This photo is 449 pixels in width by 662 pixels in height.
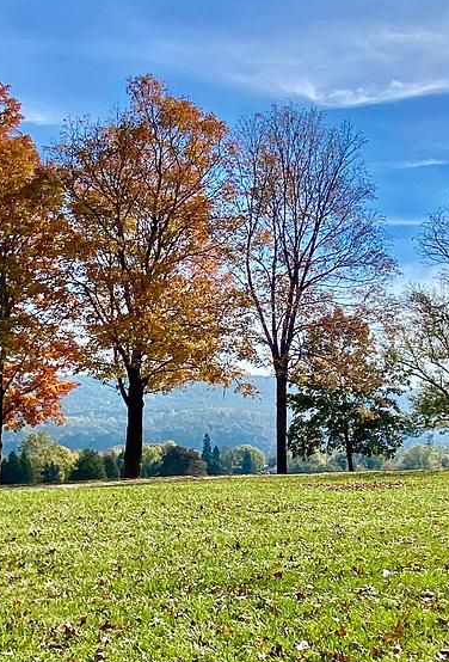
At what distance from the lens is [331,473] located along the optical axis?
2379 centimetres

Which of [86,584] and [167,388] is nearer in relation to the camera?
[86,584]

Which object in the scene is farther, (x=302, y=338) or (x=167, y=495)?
(x=302, y=338)

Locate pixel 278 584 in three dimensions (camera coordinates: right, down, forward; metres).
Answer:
(0.71, 3.34, 7.54)

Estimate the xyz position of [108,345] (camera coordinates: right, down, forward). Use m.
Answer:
(-4.29, 0.55, 21.05)

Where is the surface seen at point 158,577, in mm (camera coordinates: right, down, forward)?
(-920, 3411, 7848)

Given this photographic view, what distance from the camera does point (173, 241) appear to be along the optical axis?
23952 mm

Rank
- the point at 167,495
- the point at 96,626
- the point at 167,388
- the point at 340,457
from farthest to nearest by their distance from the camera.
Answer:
the point at 340,457
the point at 167,388
the point at 167,495
the point at 96,626

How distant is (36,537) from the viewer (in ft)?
33.5

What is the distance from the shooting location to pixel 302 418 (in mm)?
40474

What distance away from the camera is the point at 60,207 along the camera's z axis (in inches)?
867

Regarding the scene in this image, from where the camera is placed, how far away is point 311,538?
32.7 feet

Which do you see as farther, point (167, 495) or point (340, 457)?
point (340, 457)

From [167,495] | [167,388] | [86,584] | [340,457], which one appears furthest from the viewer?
[340,457]

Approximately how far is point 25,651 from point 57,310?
17.5 meters

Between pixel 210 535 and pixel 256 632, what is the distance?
4254 millimetres

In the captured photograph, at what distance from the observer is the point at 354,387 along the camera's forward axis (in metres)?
26.4

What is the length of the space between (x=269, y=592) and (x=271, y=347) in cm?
1828

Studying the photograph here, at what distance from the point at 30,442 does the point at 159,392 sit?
161 ft

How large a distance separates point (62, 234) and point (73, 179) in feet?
7.73

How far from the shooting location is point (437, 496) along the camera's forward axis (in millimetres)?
14853

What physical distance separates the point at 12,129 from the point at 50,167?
2.89m

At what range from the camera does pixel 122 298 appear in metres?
22.3
